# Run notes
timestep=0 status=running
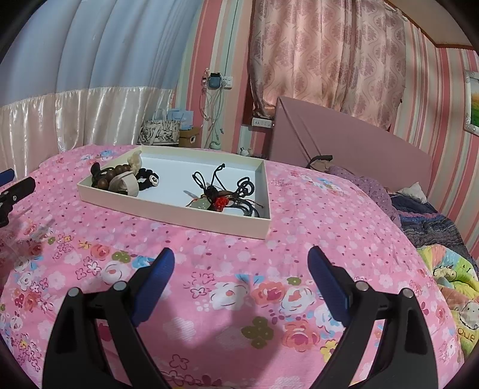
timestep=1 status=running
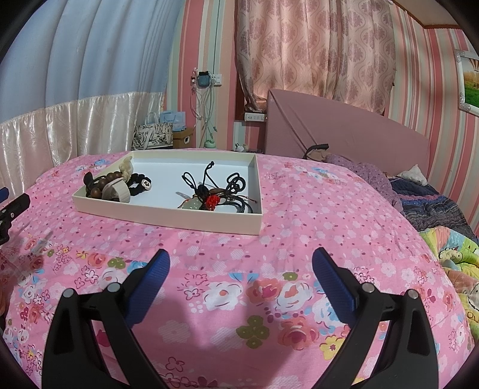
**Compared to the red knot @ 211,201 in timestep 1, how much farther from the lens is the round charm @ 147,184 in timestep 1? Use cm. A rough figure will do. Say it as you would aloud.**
Six centimetres.

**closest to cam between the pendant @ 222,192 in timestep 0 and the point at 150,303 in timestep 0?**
The point at 150,303 in timestep 0.

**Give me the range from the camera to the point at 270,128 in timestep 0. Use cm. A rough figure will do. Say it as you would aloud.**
One hundred thirty centimetres.

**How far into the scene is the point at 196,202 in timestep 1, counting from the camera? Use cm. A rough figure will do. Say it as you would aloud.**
Twenty-six centimetres.

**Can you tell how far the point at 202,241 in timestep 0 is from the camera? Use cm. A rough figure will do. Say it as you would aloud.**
Twenty-two centimetres.

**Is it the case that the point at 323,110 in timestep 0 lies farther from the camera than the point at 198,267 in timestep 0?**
Yes.

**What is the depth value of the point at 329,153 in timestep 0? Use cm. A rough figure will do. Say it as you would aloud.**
One hundred twenty-four centimetres.

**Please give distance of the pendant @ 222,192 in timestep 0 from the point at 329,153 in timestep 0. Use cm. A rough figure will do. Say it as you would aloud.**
One hundred twenty-two centimetres.

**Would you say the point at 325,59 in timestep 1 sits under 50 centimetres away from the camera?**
No.

